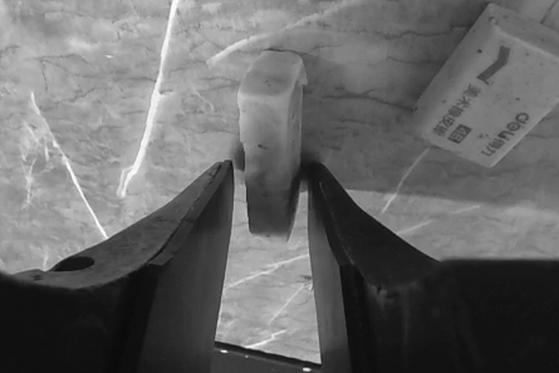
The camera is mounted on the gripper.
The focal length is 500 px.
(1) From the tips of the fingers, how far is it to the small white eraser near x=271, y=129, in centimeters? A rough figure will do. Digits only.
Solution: 4
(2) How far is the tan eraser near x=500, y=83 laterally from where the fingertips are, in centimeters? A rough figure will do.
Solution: 5 right
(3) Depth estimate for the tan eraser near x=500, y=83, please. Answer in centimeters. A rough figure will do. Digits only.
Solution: 10
